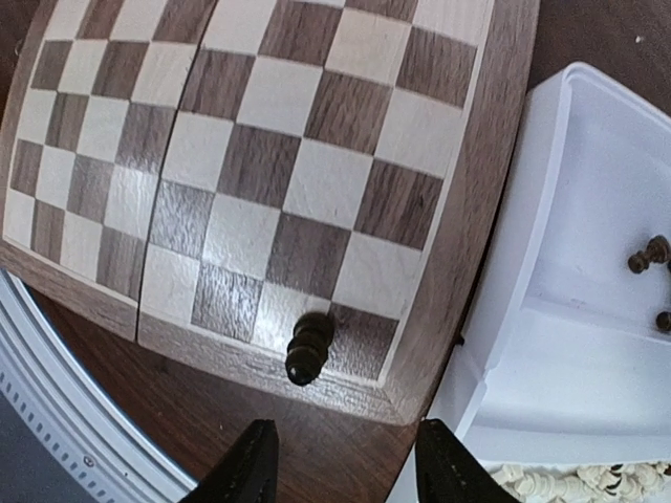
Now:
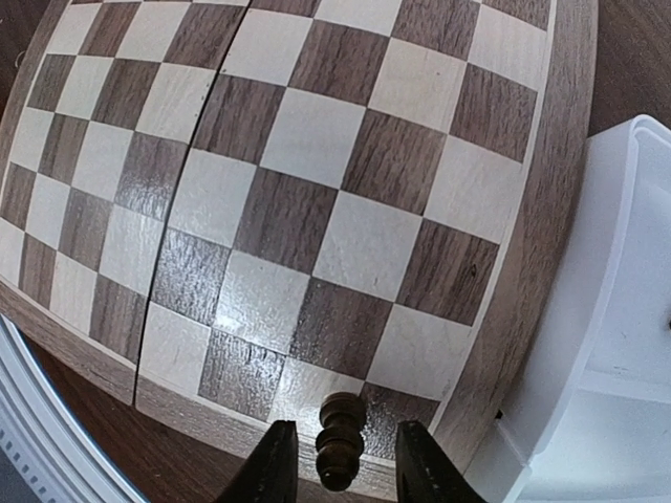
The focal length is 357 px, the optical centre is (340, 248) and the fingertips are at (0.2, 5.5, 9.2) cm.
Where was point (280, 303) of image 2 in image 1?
[257, 235]
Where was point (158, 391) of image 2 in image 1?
[157, 324]
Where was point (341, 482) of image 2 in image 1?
[305, 376]
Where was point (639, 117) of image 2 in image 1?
[572, 65]
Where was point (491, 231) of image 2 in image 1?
[435, 167]
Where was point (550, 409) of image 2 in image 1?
[498, 325]
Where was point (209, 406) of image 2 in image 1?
[200, 332]
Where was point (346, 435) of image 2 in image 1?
[311, 341]
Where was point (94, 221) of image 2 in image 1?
[98, 181]
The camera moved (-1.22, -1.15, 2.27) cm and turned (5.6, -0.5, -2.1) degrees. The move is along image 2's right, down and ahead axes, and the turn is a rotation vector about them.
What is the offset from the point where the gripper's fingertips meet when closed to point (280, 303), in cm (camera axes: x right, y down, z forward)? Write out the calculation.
Match in image 1: (257, 235)
Lens distortion: small
Corrected for the turn = (257, 235) rotated by (-5.6, 0.5, 2.1) degrees = (260, 267)
Disparity in y = 267 - 303 = -36 px
Pixels from centre = 267 - 248 = 19 px
Depth = (focal length * move down - pixels from centre * move ahead) / disparity = (357 * (-1.15) - 19 * 2.27) / (-36) = (-410.55 - 43.13) / (-36) = -453.68 / (-36) = 12.6 cm
Right of the camera = (x - centre x) * depth / focal length = (280 - 340) * 12.6 / 357 = -2.1 cm
Down from the camera = (y - centre y) * depth / focal length = (303 - 248) * 12.6 / 357 = 1.9 cm
From the fingertips = (right, down, depth) - fingertips = (-2.1, 1.9, 12.6) - (0.2, 5.5, 9.2) = (-2.3, -3.6, 3.4) cm
Between the fingers? no
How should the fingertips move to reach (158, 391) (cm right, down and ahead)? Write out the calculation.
Match in image 1: (157, 324)
Lens distortion: too large to triangulate
Estimated depth ≈ 12.7 cm
Right of the camera ≈ -7.6 cm
Down from the camera ≈ 5.9 cm
From the fingertips = (right, down, depth) - fingertips = (-7.6, 5.9, 12.7) - (0.2, 5.5, 9.2) = (-7.8, 0.4, 3.5) cm
Between the fingers? no
